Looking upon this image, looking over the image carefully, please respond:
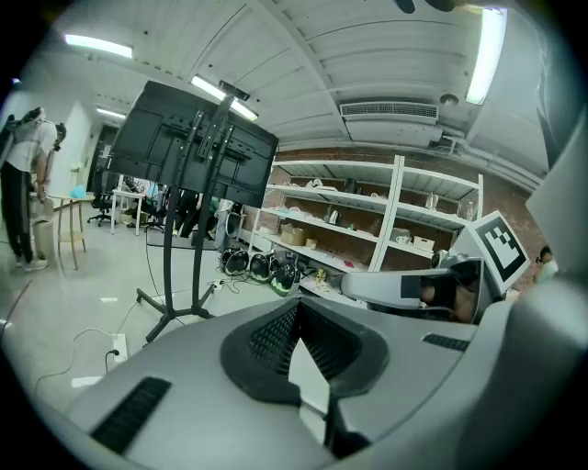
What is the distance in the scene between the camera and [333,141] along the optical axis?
91.28 inches

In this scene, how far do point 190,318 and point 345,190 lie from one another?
211.2cm

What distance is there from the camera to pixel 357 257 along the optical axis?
6.849 feet

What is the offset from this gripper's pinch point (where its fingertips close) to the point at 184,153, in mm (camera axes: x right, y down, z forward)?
(-669, -511, 505)

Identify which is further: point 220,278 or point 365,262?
point 365,262

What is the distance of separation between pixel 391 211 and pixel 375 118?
1.351 m

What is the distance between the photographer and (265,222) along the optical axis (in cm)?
321.9

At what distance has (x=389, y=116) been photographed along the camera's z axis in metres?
1.287

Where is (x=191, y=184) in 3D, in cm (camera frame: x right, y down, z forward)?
(-68.5, -30.4, 74.9)

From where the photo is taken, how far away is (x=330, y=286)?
180.5 cm

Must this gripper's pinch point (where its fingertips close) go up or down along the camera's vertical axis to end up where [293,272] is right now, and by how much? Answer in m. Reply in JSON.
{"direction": "down", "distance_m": 0.466}

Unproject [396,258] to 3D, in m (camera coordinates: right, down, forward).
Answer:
(1.454, 0.393, 1.764)

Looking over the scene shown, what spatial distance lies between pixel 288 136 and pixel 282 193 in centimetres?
154.5

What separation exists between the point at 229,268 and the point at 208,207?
3.816ft

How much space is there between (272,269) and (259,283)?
10.57 inches

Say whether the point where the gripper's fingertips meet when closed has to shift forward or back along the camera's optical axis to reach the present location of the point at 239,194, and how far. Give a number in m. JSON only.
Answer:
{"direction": "forward", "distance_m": 0.883}

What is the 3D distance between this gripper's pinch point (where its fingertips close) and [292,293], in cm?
178.7

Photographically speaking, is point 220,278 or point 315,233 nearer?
point 220,278

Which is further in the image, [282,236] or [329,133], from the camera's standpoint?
[329,133]

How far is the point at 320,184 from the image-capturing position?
1.963m

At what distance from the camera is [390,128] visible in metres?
1.439

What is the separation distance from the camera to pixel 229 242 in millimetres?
2697

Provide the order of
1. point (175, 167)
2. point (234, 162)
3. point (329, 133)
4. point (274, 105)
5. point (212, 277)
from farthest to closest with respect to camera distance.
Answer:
point (329, 133)
point (274, 105)
point (212, 277)
point (234, 162)
point (175, 167)

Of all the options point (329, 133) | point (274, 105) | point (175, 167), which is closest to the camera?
point (175, 167)

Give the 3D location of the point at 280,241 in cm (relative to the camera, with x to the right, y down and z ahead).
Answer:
(-25.1, 15.5, 208.9)

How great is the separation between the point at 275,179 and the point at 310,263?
2128 mm

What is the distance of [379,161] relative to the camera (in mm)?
1964
